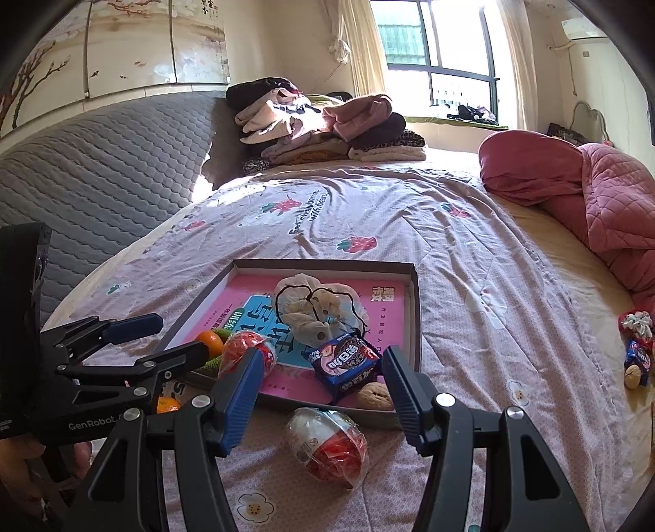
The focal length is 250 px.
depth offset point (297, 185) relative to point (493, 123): -45.0in
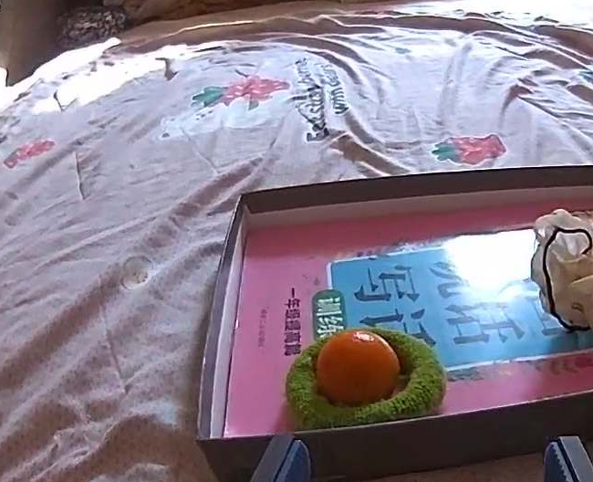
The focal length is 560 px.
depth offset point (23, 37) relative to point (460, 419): 33.8in
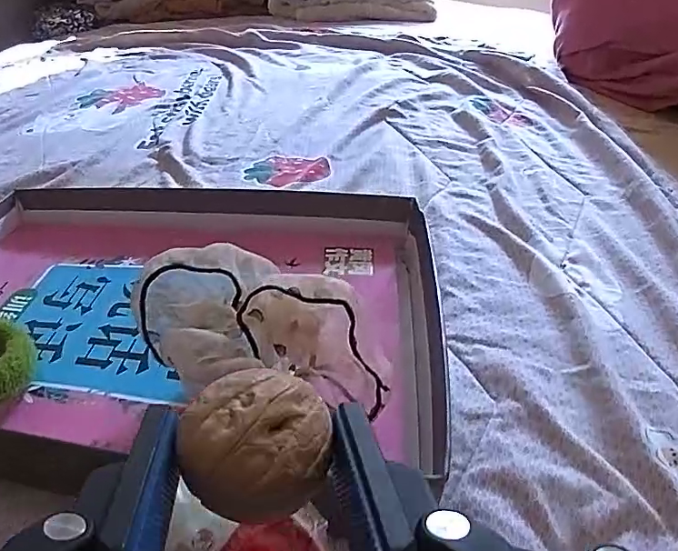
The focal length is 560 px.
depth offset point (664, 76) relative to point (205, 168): 7.4in
